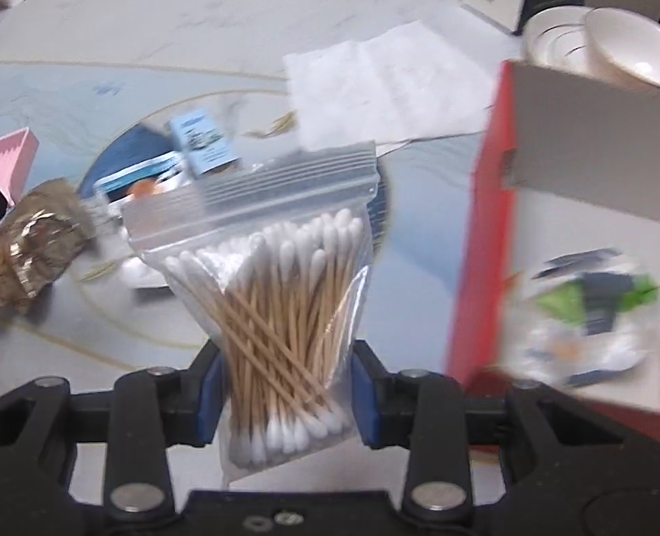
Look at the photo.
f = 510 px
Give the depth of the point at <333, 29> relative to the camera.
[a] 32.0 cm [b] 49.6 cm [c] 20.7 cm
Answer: [b] 49.6 cm
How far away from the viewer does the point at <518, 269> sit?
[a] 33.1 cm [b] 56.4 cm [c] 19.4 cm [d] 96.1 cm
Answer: [a] 33.1 cm
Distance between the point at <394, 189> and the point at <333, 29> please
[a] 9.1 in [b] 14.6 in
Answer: [a] 9.1 in
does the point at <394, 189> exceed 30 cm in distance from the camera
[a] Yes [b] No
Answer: [a] Yes
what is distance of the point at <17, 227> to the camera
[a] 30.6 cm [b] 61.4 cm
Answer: [a] 30.6 cm
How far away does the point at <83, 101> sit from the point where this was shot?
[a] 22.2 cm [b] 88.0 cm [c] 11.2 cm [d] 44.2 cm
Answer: [d] 44.2 cm
